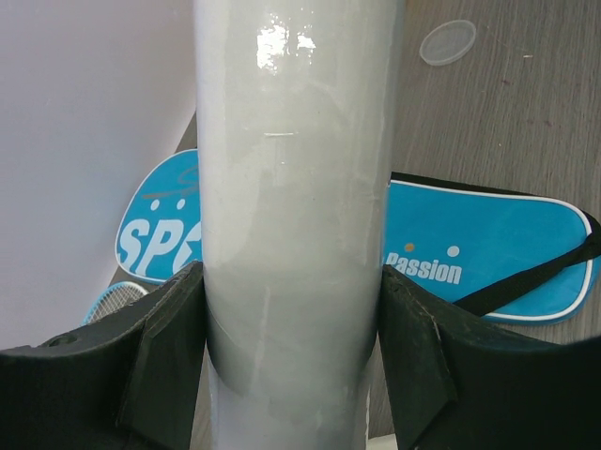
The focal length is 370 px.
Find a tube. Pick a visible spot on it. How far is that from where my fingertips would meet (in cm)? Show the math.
Where the fingertips would meet: at (293, 272), depth ~ 14.9 cm
Tube: at (297, 77), depth ~ 9.0 cm
Ahead = object depth - fingertip depth = 9.0 - 14.9 = -5.9 cm
Right of the fingertips ~ 0.2 cm
Down from the fingertips ~ -5.5 cm
Distance = sqrt(ahead**2 + right**2 + down**2) = sqrt((-5.9)**2 + 0.2**2 + (-5.5)**2) = 8.1 cm
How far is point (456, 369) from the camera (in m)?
0.072
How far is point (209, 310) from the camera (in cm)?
11.9
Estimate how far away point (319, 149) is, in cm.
9.4
